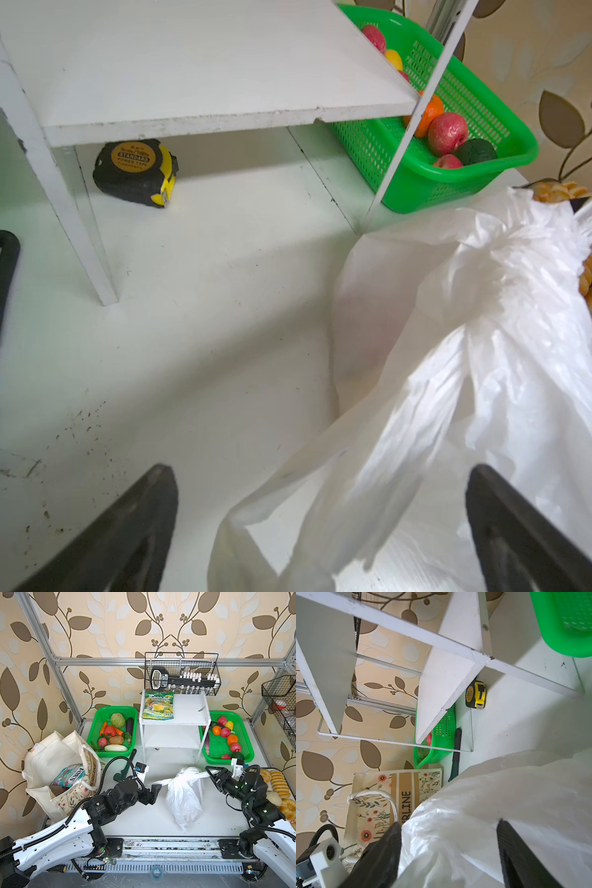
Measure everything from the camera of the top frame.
You point straight at the tape measure at (135, 171) after moving 18.7 centimetres to the left and 4.3 centimetres up.
The approach depth from the fingertips to the tape measure at (135, 171) is about 29.4 centimetres.
